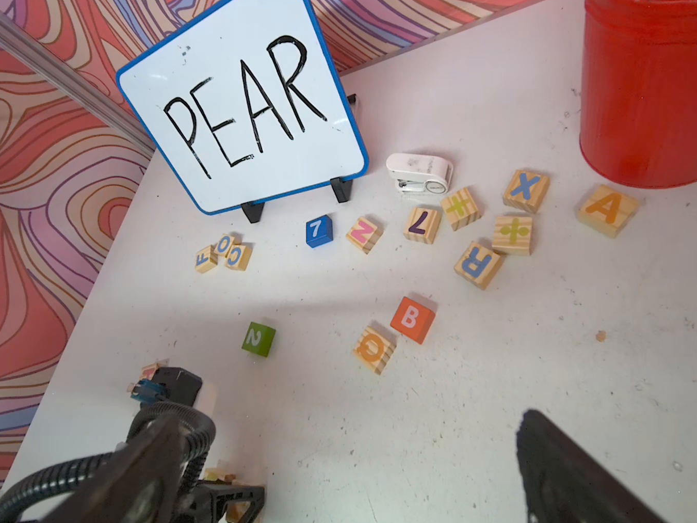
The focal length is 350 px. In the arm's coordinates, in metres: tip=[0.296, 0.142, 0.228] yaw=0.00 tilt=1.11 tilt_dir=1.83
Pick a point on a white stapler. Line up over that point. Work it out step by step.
White stapler: at (423, 174)
Going straight down, the gripper lands at: (488, 463)
Gap right in the picture ≈ -0.013 m
Gap up in the picture ≈ 0.240 m
Picture right, in the arm's axes = (cos(yaw), sin(yaw)) = (cos(0.00), sin(0.00)) = (1.000, 0.000)
Picture up, in the arm's axes = (-sin(yaw), cos(yaw)) = (0.000, 1.000)
Move = gap right × picture right + gap up × picture up = -0.013 × (1.000, 0.000) + 0.240 × (0.000, 1.000) = (-0.013, 0.240) m
Goal = tip + move = (0.296, 0.142) + (-0.013, 0.240) = (0.283, 0.382) m
Distance to move = √((-0.013)² + 0.240²) = 0.240 m
Lined up already (within 0.02 m)? 0.240 ≥ 0.02, so no
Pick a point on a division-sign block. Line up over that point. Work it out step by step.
Division-sign block: at (365, 234)
Going straight down, the gripper lands at: (488, 463)
Gap right in the picture ≈ -0.092 m
Gap up in the picture ≈ 0.206 m
Picture right, in the arm's axes = (cos(yaw), sin(yaw)) = (cos(0.00), sin(0.00)) = (1.000, 0.000)
Picture up, in the arm's axes = (-sin(yaw), cos(yaw)) = (0.000, 1.000)
Move = gap right × picture right + gap up × picture up = -0.092 × (1.000, 0.000) + 0.206 × (0.000, 1.000) = (-0.092, 0.206) m
Goal = tip + move = (0.296, 0.142) + (-0.092, 0.206) = (0.204, 0.348) m
Distance to move = √((-0.092)² + 0.206²) = 0.226 m
Lined up already (within 0.02 m)? 0.226 ≥ 0.02, so no
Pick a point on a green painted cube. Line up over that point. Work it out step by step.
Green painted cube: at (258, 342)
Going straight down, the gripper lands at: (488, 463)
Gap right in the picture ≈ -0.229 m
Gap up in the picture ≈ 0.111 m
Picture right, in the arm's axes = (cos(yaw), sin(yaw)) = (cos(0.00), sin(0.00)) = (1.000, 0.000)
Picture up, in the arm's axes = (-sin(yaw), cos(yaw)) = (0.000, 1.000)
Move = gap right × picture right + gap up × picture up = -0.229 × (1.000, 0.000) + 0.111 × (0.000, 1.000) = (-0.229, 0.111) m
Goal = tip + move = (0.296, 0.142) + (-0.229, 0.111) = (0.067, 0.253) m
Distance to move = √((-0.229)² + 0.111²) = 0.254 m
Lined up already (within 0.02 m)? 0.254 ≥ 0.02, so no
